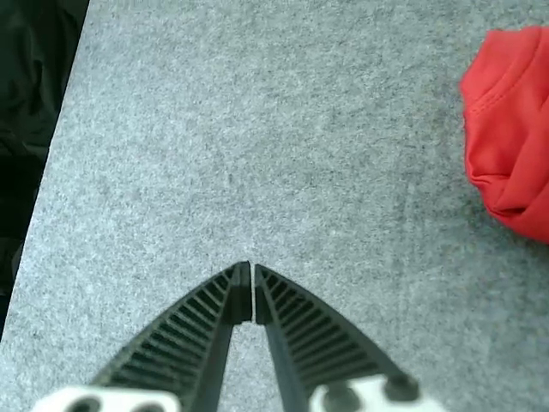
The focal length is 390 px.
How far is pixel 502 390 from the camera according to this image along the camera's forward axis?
0.681ft

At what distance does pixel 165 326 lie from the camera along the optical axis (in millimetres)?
102

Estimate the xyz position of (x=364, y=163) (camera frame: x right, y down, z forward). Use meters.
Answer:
(0.064, -0.030, 0.267)

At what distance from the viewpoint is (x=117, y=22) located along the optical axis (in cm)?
41.5

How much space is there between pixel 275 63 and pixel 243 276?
9.29 inches

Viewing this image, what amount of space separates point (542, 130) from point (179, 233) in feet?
0.834

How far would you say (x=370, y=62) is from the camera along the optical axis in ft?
0.923

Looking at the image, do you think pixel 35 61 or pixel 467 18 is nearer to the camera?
pixel 467 18

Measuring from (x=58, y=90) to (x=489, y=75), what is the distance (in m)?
0.429

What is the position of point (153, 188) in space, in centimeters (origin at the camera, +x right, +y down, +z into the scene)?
(-10.6, -1.6, 34.5)

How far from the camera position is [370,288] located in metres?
0.248

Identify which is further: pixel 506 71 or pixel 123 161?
pixel 123 161

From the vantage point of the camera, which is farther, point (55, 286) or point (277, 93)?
point (55, 286)

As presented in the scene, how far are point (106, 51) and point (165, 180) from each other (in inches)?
7.03

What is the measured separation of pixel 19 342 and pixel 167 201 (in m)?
0.211

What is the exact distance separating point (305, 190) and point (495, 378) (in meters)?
0.160

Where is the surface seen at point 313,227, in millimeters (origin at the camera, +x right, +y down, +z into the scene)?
(29, 15, 273)

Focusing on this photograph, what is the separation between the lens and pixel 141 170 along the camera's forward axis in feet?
1.168

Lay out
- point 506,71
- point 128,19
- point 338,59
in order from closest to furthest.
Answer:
point 506,71, point 338,59, point 128,19

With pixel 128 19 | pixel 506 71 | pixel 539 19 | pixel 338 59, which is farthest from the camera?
pixel 128 19

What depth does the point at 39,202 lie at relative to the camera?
40.7 cm

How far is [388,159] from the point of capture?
0.854ft

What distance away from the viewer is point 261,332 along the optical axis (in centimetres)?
27.3
